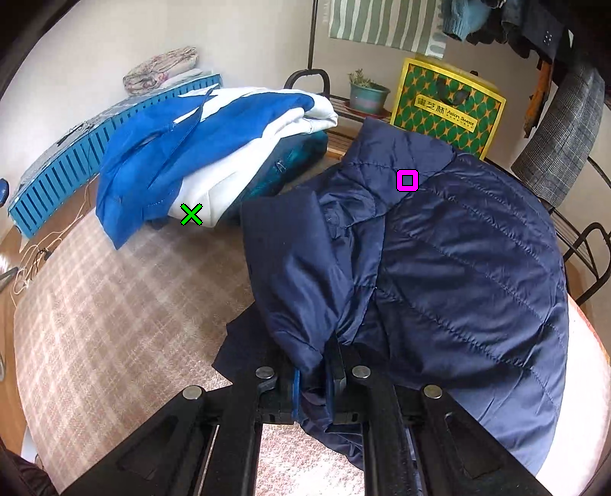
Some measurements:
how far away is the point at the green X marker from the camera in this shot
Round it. about 0.17 metres
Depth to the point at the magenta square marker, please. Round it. about 0.18 metres
